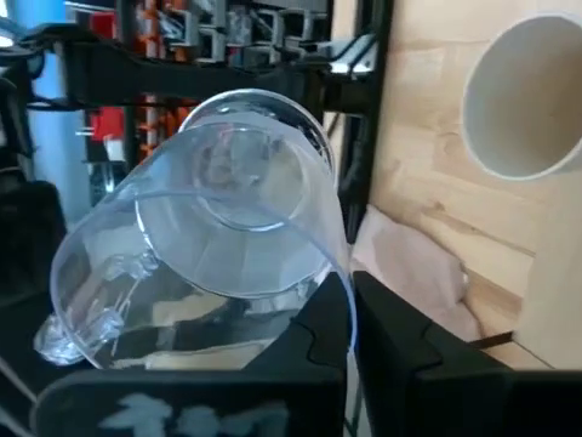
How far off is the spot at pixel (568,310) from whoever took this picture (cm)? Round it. 28 centimeters
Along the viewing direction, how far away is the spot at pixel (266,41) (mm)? 2003 millimeters
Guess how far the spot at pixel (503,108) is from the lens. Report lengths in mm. 228 millimeters
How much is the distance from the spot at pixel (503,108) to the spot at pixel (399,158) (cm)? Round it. 31 centimeters
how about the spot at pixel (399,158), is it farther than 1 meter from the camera no
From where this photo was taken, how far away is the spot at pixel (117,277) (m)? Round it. 0.12 meters
